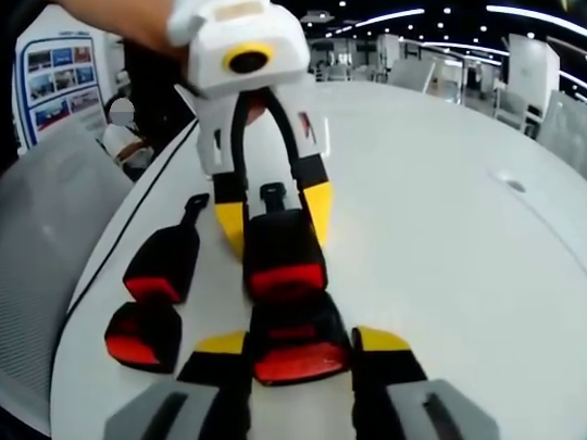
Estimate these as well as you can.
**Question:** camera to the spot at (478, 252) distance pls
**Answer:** 0.154 meters

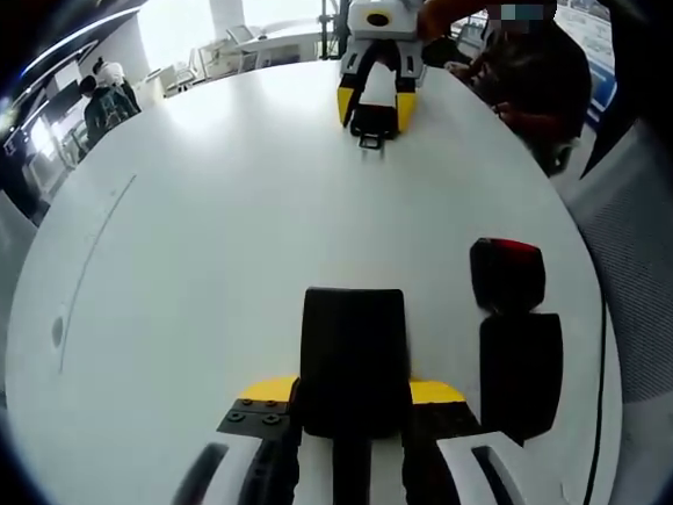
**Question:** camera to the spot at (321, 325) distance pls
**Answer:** 0.108 meters

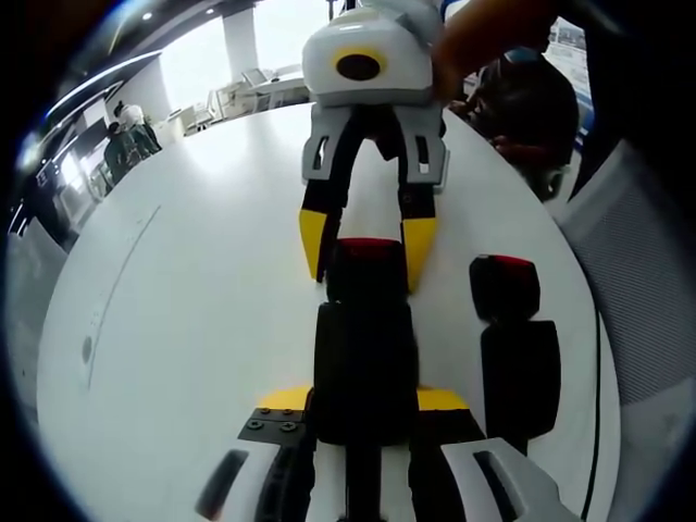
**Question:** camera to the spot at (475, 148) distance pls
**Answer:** 0.309 meters

